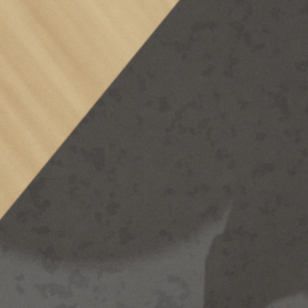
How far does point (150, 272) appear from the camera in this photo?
137 mm

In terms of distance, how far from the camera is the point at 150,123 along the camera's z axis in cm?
13.2

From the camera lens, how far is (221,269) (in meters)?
0.139

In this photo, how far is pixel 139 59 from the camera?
0.426ft

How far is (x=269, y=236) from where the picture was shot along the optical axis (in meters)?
0.140

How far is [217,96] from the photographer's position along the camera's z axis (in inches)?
5.26

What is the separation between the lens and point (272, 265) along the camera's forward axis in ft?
0.461

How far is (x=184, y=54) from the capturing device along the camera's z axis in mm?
131
